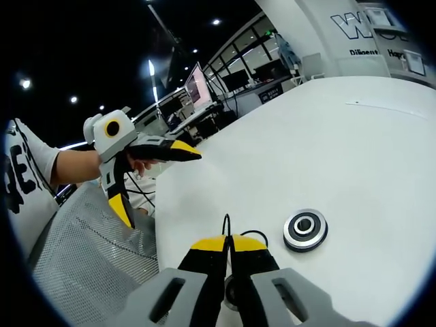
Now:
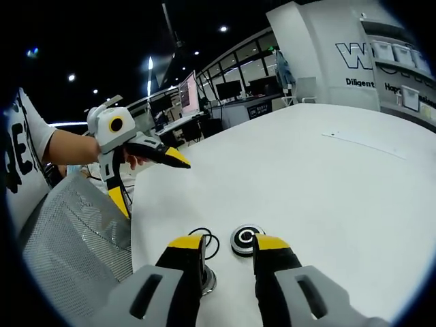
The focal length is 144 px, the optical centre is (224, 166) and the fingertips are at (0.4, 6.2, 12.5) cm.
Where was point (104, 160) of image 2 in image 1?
[105, 169]
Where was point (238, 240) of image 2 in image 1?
[293, 231]
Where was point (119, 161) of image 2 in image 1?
[126, 169]
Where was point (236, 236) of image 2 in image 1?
[290, 226]
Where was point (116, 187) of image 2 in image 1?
[117, 194]
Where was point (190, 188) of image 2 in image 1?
[212, 183]
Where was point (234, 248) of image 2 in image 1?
[287, 243]
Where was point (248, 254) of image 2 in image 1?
[307, 247]
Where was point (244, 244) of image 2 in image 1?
[302, 236]
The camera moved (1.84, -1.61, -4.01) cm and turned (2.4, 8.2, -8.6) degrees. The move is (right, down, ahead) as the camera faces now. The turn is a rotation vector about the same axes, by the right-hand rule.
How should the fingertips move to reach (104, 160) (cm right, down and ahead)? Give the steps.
In image 1: (105, 169)
Lens distortion: too large to triangulate
Estimated depth ≈ 17.7 cm
Right of the camera ≈ -19.7 cm
Down from the camera ≈ -1.1 cm
From the fingertips = (right, down, depth) − fingertips = (-19.7, -1.1, 17.7) − (0.4, 6.2, 12.5) = (-20.1, -7.3, 5.2) cm
Between the fingers? no
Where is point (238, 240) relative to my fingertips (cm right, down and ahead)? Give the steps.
In image 1: (293, 231)
Lens distortion: too large to triangulate
Estimated depth ≈ 15.6 cm
Right of the camera ≈ 1.7 cm
Down from the camera ≈ 8.7 cm
From the fingertips = (right, down, depth) − fingertips = (1.7, 8.7, 15.6) − (0.4, 6.2, 12.5) = (1.3, 2.5, 3.1) cm
Between the fingers? no
